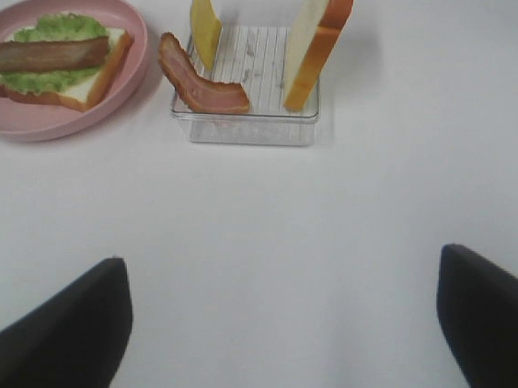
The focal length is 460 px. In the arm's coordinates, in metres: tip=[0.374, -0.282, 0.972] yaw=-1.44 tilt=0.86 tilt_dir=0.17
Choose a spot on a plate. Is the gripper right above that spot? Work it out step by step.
Plate: at (22, 122)
Where the gripper would land: (283, 364)
Error right in the image ≈ -0.254 m
Error up in the image ≈ 0.223 m
Image right, in the arm's axes = (cos(yaw), sin(yaw)) = (cos(-1.44), sin(-1.44)) = (0.130, -0.991)
Image up, in the arm's axes = (-sin(yaw), cos(yaw)) = (0.991, 0.130)
Move = error right × image right + error up × image up = -0.254 × (0.130, -0.991) + 0.223 × (0.991, 0.130) = (0.188, 0.281) m
Target = tip + move = (0.374, -0.282) + (0.188, 0.281) = (0.562, -0.001) m
Length of the move = √(0.188² + 0.281²) = 0.338 m
Lined up (within 0.02 m)? 0.338 ≥ 0.02, so no
